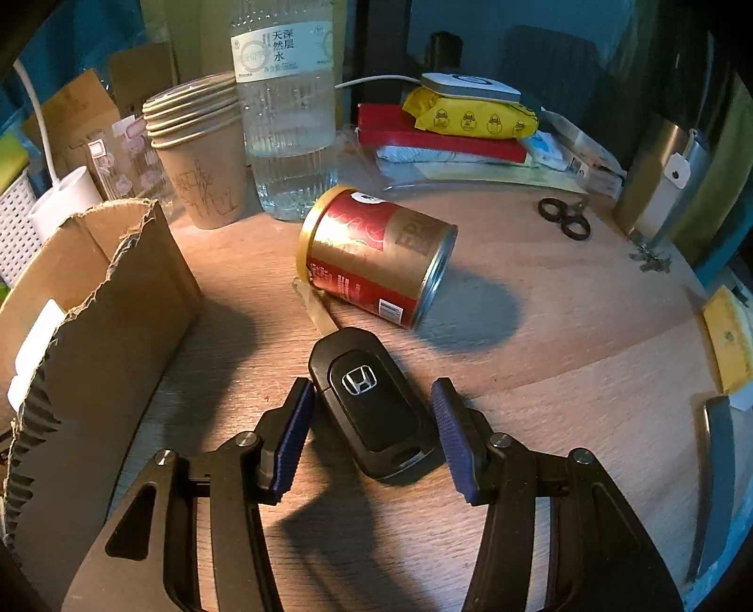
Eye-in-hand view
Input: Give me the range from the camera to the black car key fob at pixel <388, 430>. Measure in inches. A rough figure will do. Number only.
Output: 4
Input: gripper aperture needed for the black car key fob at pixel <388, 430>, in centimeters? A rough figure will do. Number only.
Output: 3
